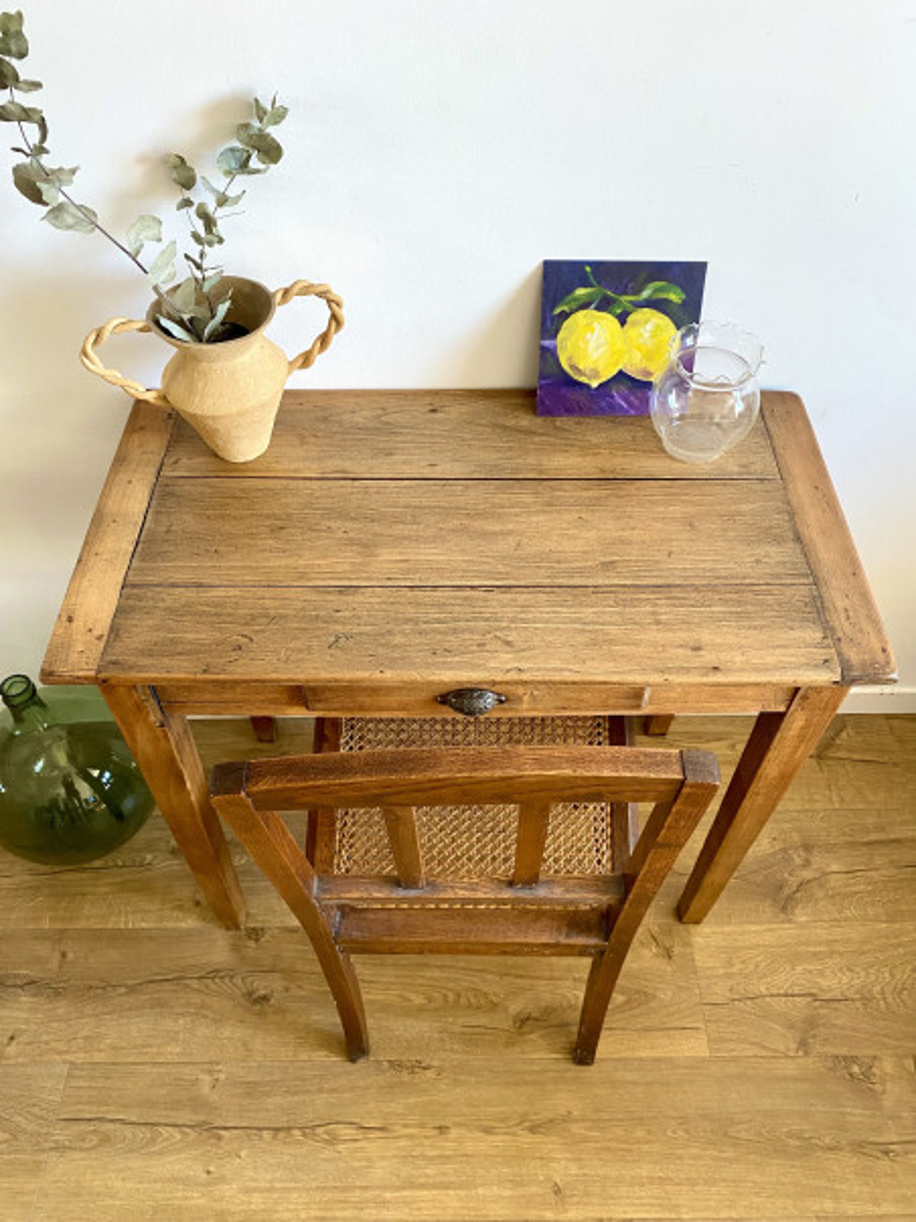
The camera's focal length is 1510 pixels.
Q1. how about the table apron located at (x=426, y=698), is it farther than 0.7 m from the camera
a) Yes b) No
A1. a

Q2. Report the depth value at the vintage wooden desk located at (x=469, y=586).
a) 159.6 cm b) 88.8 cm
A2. a

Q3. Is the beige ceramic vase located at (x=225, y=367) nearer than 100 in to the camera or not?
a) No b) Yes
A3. b

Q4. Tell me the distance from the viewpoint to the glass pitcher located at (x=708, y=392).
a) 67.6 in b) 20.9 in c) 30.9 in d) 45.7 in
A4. a

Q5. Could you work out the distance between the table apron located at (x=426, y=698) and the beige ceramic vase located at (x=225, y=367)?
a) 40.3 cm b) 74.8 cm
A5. a

